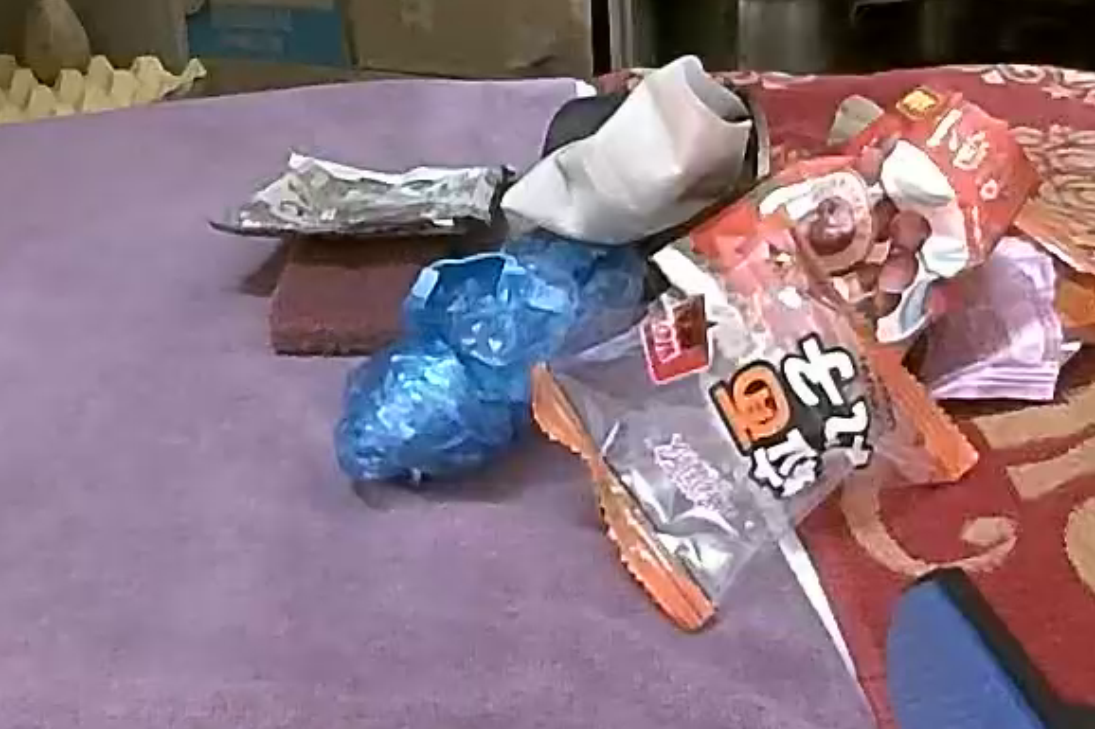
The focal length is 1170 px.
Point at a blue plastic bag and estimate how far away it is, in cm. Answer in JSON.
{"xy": [427, 409], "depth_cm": 27.8}
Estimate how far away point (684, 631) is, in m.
0.237
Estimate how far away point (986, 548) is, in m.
0.250
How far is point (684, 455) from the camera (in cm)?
25.8
